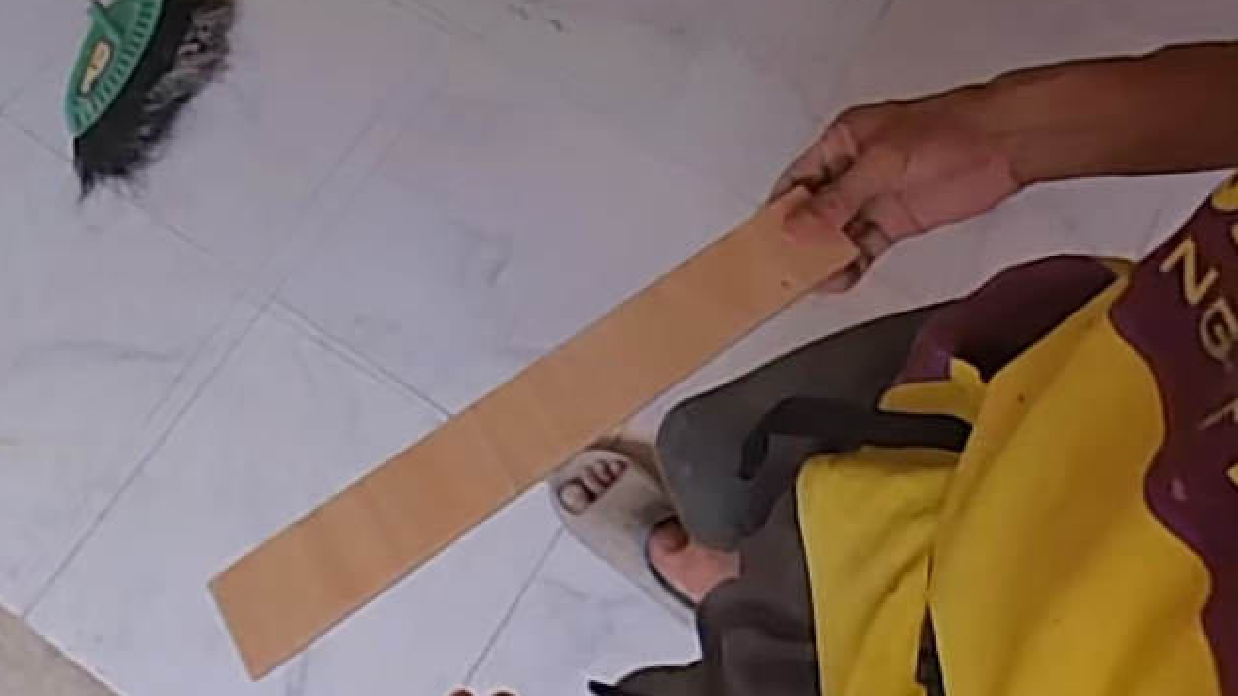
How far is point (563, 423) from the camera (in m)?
0.62
